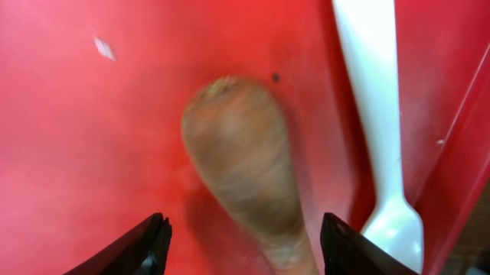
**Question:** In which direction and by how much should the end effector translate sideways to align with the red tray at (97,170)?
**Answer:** Left by 6.1 centimetres.

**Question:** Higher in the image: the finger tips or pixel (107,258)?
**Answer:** The finger tips.

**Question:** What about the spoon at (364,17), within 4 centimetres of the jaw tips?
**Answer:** No.

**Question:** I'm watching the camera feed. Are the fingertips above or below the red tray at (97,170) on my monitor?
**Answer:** Below.

